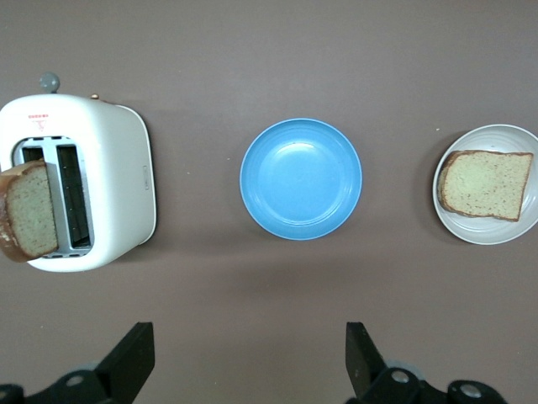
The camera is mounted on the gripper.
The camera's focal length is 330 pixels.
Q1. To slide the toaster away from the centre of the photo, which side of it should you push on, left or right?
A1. Right

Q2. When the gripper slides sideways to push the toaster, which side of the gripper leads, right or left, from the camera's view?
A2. Left

